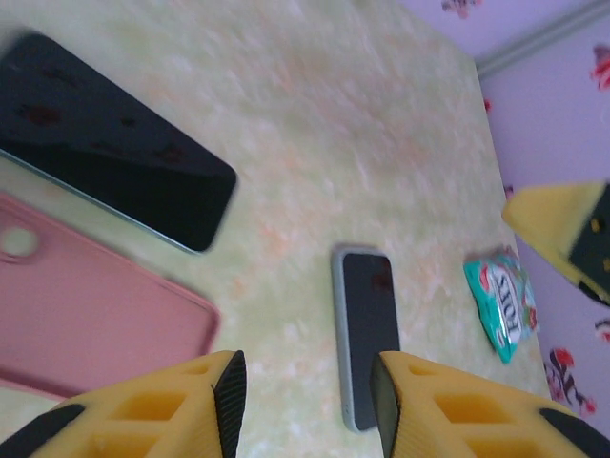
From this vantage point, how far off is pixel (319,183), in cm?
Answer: 34.3 centimetres
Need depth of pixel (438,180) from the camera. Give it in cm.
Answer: 50.1 centimetres
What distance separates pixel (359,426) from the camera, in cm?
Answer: 29.6 centimetres
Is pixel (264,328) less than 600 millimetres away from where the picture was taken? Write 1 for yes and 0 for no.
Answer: 1
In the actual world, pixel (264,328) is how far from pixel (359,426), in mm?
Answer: 115 millimetres
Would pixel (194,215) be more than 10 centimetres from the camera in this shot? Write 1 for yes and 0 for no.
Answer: 1
